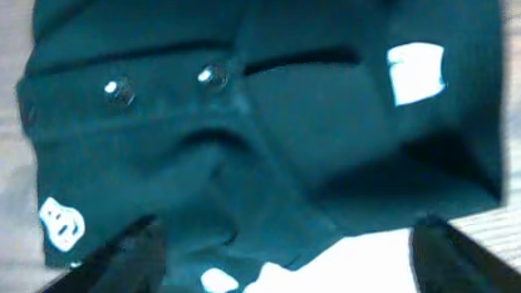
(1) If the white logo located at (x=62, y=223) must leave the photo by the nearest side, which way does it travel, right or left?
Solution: Left
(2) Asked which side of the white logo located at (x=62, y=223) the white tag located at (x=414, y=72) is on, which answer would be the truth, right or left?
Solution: Right
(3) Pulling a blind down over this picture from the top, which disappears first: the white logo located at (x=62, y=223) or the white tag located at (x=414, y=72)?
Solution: The white tag
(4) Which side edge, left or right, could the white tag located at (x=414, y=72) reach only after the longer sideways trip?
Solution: Left
